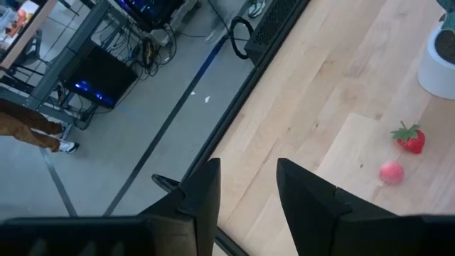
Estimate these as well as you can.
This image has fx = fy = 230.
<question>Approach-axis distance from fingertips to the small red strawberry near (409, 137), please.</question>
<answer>21.1 cm</answer>
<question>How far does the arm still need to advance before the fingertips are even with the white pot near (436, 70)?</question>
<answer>23.6 cm</answer>
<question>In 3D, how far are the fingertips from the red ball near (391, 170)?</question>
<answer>31.3 cm</answer>
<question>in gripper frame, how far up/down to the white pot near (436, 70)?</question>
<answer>Up: 2.6 cm</answer>
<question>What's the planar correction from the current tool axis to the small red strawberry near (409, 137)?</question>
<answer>Right: 25.0 cm, then down: 6.7 cm</answer>
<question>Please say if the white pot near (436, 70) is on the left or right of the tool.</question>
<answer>Right</answer>
